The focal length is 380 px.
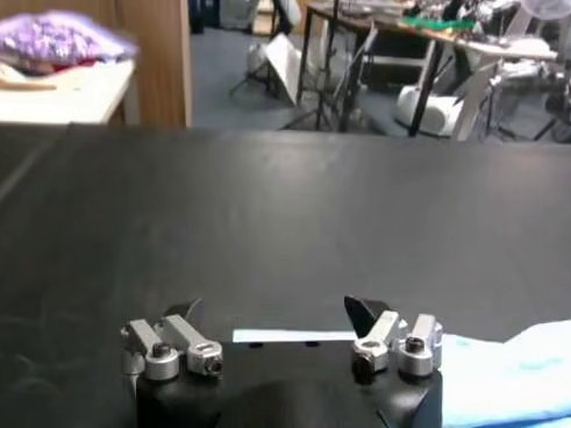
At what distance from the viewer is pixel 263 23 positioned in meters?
5.306

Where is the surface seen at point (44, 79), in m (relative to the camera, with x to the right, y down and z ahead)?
(-0.417, -0.233, 0.633)

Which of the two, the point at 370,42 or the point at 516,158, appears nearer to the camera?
the point at 516,158

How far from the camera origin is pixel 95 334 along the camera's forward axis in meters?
0.259

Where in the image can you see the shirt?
(540, 365)

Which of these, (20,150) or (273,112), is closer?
(20,150)

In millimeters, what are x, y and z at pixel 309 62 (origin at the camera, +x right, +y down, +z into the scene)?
(208, -1322, 3352)

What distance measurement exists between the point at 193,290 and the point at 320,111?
2.205 metres

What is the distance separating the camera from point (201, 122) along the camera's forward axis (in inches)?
106.05

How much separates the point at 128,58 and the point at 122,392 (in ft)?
2.755

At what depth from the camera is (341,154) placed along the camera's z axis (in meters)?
0.555

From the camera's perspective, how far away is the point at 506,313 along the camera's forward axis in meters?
0.334

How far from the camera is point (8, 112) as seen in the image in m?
0.560

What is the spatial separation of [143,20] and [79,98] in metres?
0.478

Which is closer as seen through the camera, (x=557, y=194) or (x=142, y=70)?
(x=557, y=194)

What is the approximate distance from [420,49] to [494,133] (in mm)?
1275

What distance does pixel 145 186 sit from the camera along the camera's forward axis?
42.6 cm

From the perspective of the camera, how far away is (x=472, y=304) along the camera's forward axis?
338 mm
